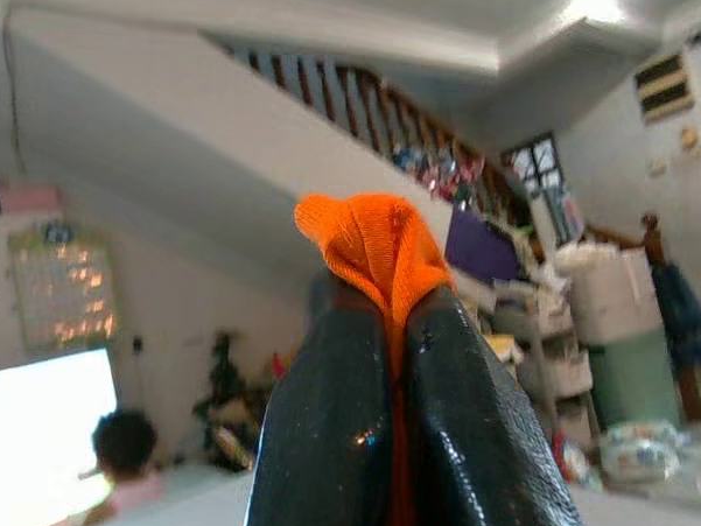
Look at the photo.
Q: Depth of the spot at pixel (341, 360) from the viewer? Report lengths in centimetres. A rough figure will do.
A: 6
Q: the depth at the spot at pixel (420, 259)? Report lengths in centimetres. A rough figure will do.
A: 8
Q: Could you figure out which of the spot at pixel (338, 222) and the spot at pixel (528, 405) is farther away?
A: spot at pixel (338, 222)
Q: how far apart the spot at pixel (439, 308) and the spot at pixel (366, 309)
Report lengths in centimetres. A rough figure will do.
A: 1
